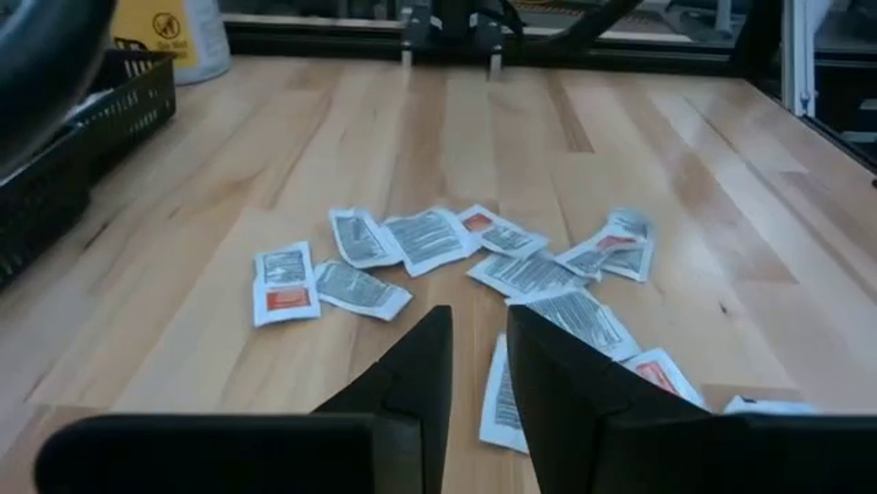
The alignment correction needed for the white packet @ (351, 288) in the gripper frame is 6cm left and 5cm down.
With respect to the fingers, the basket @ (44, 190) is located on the left.
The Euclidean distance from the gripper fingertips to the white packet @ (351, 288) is 15cm.
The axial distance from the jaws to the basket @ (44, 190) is 15cm.
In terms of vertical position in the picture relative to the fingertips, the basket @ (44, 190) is further up.
